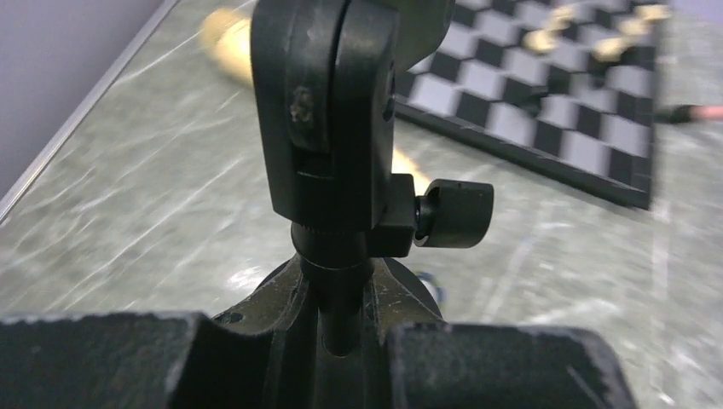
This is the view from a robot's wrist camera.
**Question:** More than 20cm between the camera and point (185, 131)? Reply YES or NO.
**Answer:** YES

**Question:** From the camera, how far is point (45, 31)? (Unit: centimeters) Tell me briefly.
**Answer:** From where the picture was taken, point (45, 31) is about 29.0cm away.

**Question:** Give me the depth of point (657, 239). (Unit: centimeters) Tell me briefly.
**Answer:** Along the camera's viewing axis, point (657, 239) is 32.9cm out.

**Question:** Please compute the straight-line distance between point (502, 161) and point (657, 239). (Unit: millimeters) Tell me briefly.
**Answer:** Measured point to point, point (502, 161) and point (657, 239) are 156mm apart.

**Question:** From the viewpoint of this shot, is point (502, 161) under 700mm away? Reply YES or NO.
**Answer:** YES

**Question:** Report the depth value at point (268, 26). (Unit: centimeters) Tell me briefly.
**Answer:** Point (268, 26) has a depth from the camera of 6.6cm.

